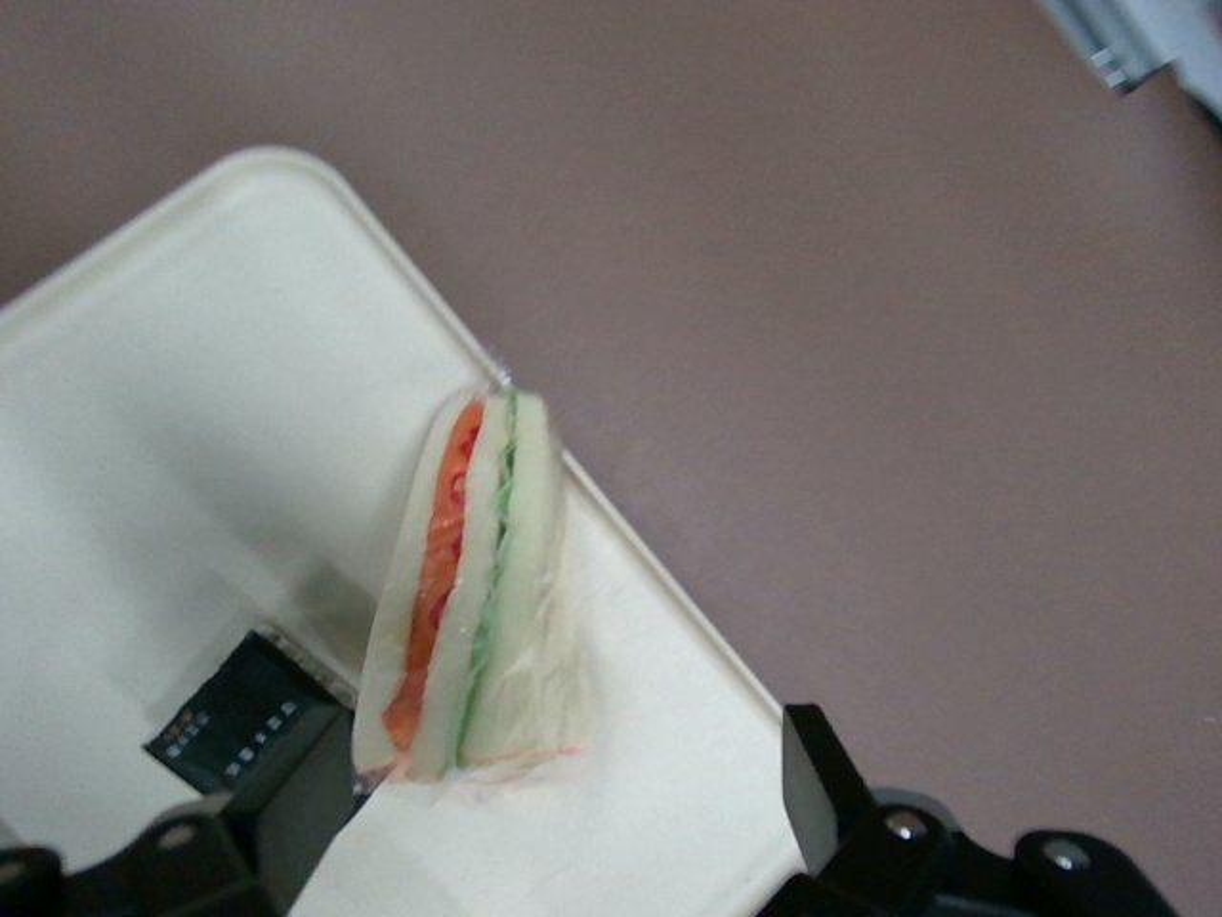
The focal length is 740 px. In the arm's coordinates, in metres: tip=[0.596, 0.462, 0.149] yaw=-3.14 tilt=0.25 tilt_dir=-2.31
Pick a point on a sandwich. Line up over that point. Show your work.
Sandwich: at (468, 600)
Where the gripper would land: (539, 613)
Gap right in the image ≈ -0.027 m
Gap up in the image ≈ 0.007 m
Image right, in the arm's axes = (cos(yaw), sin(yaw)) = (cos(-3.14), sin(-3.14)) = (-1.000, -0.002)
Image up, in the arm's axes = (-sin(yaw), cos(yaw)) = (0.002, -1.000)
Move = gap right × image right + gap up × image up = -0.027 × (-1.000, -0.002) + 0.007 × (0.002, -1.000) = (0.027, -0.007) m
New position = tip + move = (0.596, 0.462) + (0.027, -0.007) = (0.623, 0.455) m
Length of the move = √(0.027² + (-0.007)²) = 0.028 m
Already lined up (within 0.02 m)? 0.028 ≥ 0.02, so no
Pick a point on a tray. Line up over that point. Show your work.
Tray: at (170, 384)
Where the gripper would land: (539, 613)
Gap right in the image ≈ -0.145 m
Gap up in the image ≈ 0.092 m
Image right, in the arm's axes = (cos(yaw), sin(yaw)) = (cos(-3.14), sin(-3.14)) = (-1.000, -0.002)
Image up, in the arm's axes = (-sin(yaw), cos(yaw)) = (0.002, -1.000)
Move = gap right × image right + gap up × image up = -0.145 × (-1.000, -0.002) + 0.092 × (0.002, -1.000) = (0.145, -0.092) m
New position = tip + move = (0.596, 0.462) + (0.145, -0.092) = (0.741, 0.370) m
Length of the move = √(0.145² + (-0.092)²) = 0.172 m
Already lined up (within 0.02 m)? 0.172 ≥ 0.02, so no
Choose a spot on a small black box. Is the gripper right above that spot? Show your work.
Small black box: at (239, 717)
Where the gripper would land: (539, 613)
Gap right in the image ≈ -0.109 m
Gap up in the image ≈ -0.033 m
Image right, in the arm's axes = (cos(yaw), sin(yaw)) = (cos(-3.14), sin(-3.14)) = (-1.000, -0.002)
Image up, in the arm's axes = (-sin(yaw), cos(yaw)) = (0.002, -1.000)
Move = gap right × image right + gap up × image up = -0.109 × (-1.000, -0.002) + (-0.033) × (0.002, -1.000) = (0.109, 0.033) m
New position = tip + move = (0.596, 0.462) + (0.109, 0.033) = (0.705, 0.495) m
Length of the move = √(0.109² + 0.033²) = 0.114 m
Lined up (within 0.02 m)? 0.114 ≥ 0.02, so no
